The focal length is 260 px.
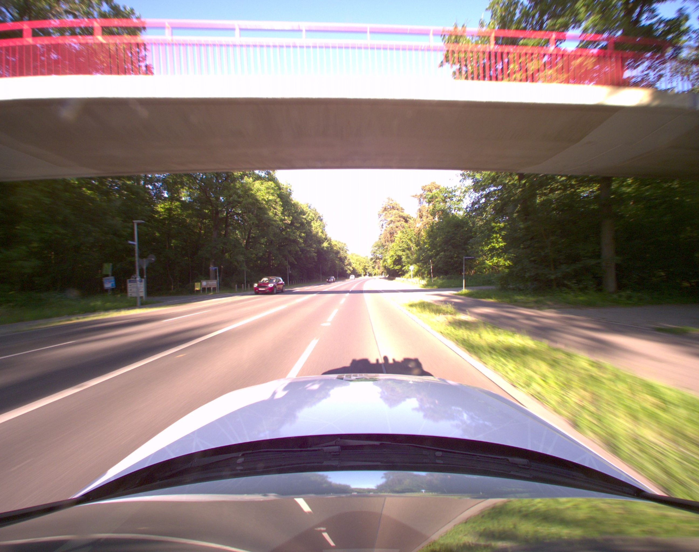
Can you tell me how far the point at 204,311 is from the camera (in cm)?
1201

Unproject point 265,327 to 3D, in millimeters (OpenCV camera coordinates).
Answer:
(-2718, 1598, 7984)

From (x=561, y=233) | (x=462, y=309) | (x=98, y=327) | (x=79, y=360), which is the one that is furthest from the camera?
(x=561, y=233)

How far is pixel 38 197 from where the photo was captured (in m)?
12.4

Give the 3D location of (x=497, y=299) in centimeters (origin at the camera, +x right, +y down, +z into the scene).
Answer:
(783, 138, 1432)

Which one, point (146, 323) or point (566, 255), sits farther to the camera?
point (566, 255)

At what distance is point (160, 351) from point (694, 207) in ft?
75.4

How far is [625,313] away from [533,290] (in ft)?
17.6

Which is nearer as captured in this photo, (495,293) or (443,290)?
(495,293)

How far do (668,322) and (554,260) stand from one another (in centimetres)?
830

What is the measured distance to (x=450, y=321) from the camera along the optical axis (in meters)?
8.51

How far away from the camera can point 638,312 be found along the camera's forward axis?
353 inches

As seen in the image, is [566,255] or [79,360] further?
[566,255]

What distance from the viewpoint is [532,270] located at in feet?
44.2

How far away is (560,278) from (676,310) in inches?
170

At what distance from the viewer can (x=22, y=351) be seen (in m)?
5.55

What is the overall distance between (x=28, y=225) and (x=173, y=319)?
13.9 m

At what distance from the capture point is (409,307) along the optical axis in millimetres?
12229

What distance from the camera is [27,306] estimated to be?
13580 millimetres

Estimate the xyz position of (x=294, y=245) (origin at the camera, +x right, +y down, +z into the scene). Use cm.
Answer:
(-1122, -539, 4880)

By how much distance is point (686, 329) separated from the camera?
6263 millimetres

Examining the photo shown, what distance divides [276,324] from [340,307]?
4.89 metres

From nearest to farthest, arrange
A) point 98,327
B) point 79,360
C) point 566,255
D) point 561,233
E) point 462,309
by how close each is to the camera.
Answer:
point 79,360 < point 98,327 < point 462,309 < point 561,233 < point 566,255
